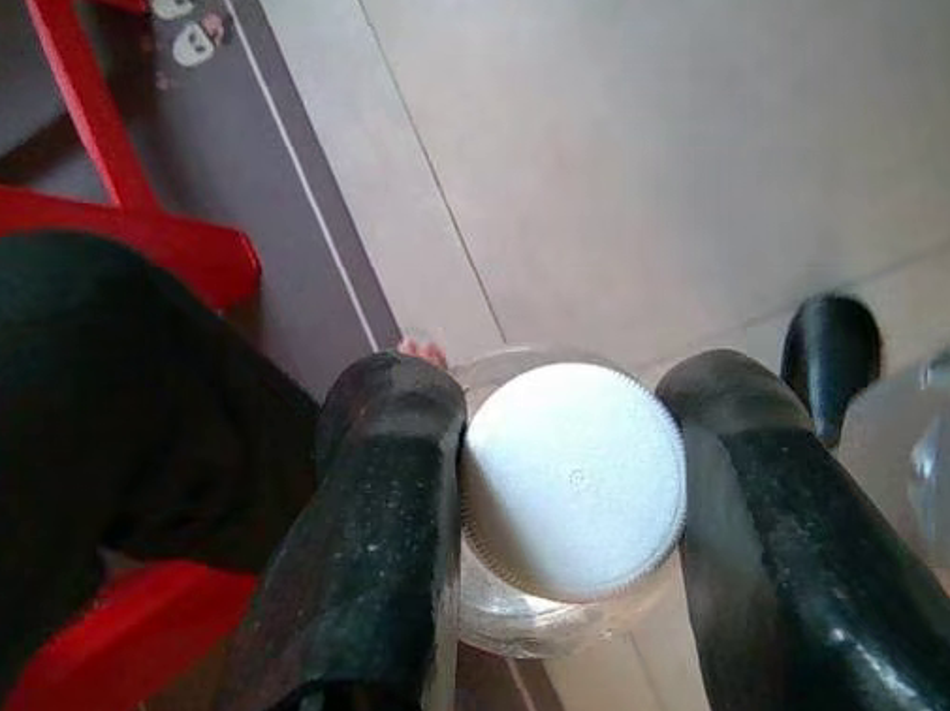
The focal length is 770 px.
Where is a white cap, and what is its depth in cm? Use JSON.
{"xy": [574, 459], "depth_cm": 8.7}
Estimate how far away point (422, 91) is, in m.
0.692
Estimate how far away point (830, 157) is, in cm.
60.8
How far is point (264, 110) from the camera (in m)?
0.732
